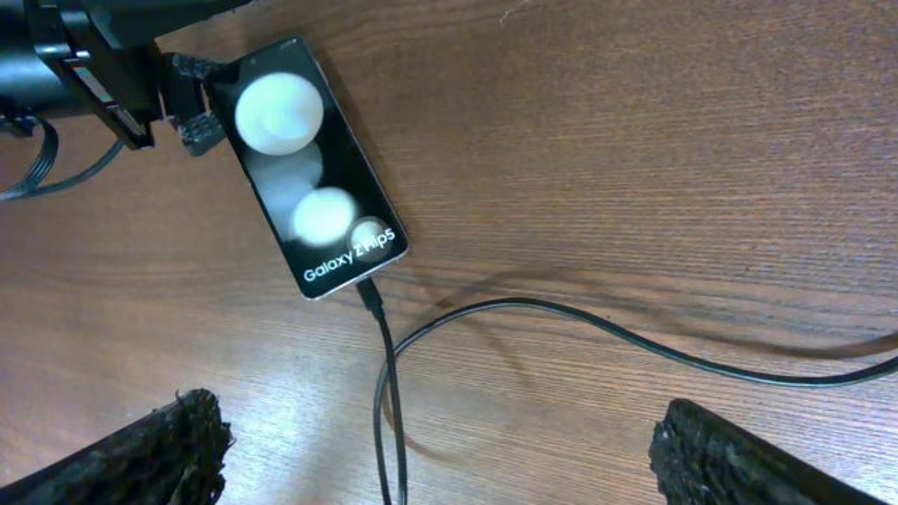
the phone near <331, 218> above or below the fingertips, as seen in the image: Above.
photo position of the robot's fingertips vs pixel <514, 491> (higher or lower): Higher.
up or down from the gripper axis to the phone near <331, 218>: Down.
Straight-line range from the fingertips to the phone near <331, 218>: 205mm.
